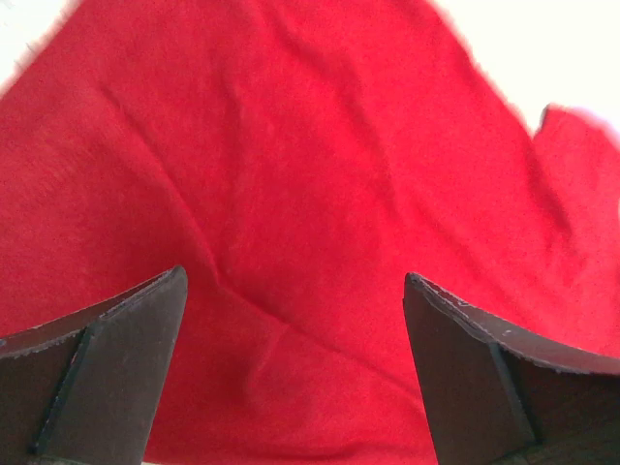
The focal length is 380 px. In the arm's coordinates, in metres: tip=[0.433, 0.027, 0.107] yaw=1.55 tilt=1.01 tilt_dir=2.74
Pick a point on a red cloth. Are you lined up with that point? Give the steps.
Red cloth: pixel (306, 152)
Going straight down, the gripper lands at: (223, 267)
Offset right in the picture: about 0.053 m
Offset up in the picture: about 0.074 m
Picture right, in the arm's axes = (cos(yaw), sin(yaw)) = (cos(1.55), sin(1.55)) = (0.021, 1.000)
Picture up, in the arm's axes = (-sin(yaw), cos(yaw)) = (-1.000, 0.021)
Move = offset right * picture right + offset up * picture up = 0.053 * (0.021, 1.000) + 0.074 * (-1.000, 0.021) = (-0.073, 0.055) m
Target = tip + move = (0.433, 0.027) + (-0.073, 0.055) = (0.360, 0.082) m
Distance to move = sqrt((-0.073)^2 + 0.055^2) = 0.091 m
Lined up (within 0.02 m)? 0.091 >= 0.02, so no
